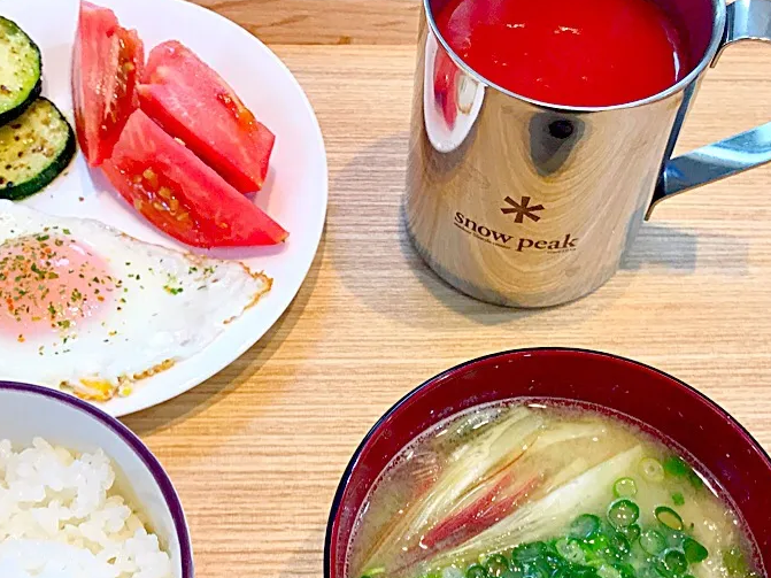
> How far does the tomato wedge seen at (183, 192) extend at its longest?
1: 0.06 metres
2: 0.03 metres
1
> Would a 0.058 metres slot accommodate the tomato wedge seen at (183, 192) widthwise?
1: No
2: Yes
2
